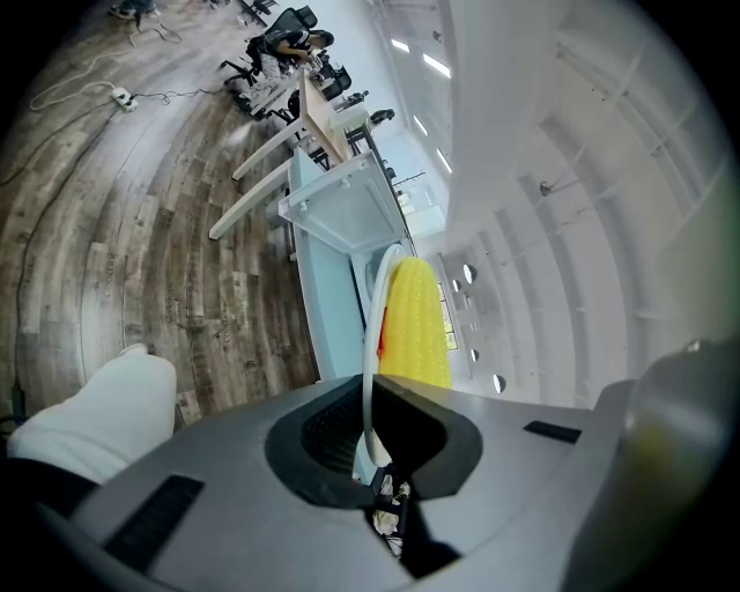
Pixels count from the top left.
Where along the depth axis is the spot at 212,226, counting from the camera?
81.6 centimeters or so.
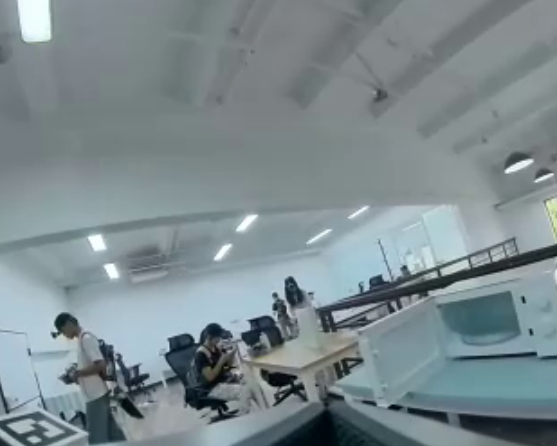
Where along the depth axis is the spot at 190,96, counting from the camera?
292.0 centimeters or so.
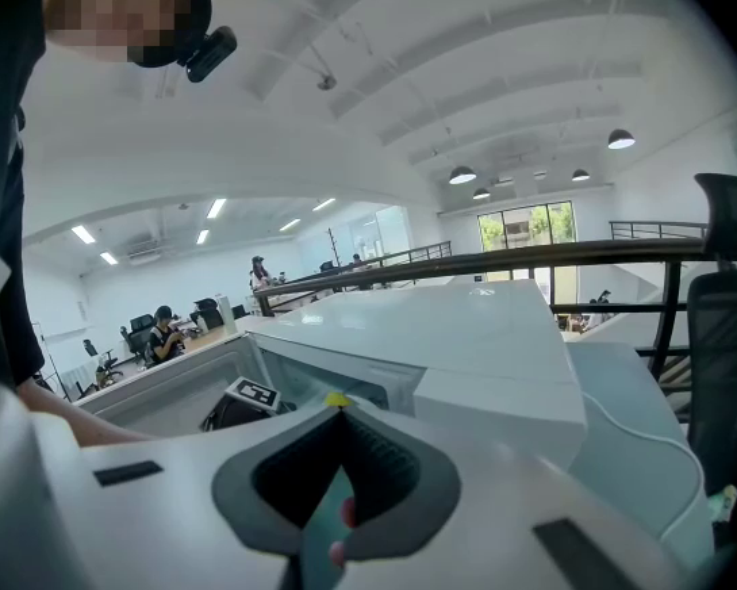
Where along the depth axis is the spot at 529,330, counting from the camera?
15.3 centimeters or so.
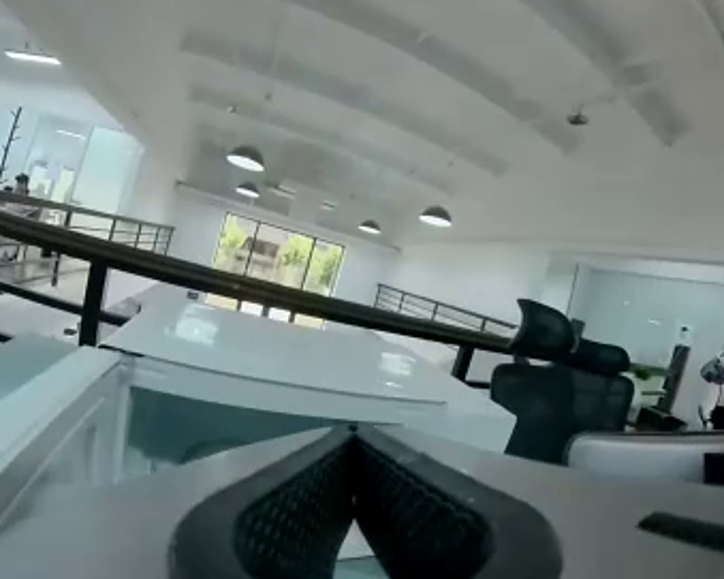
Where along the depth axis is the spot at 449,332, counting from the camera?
123.7 centimeters or so.
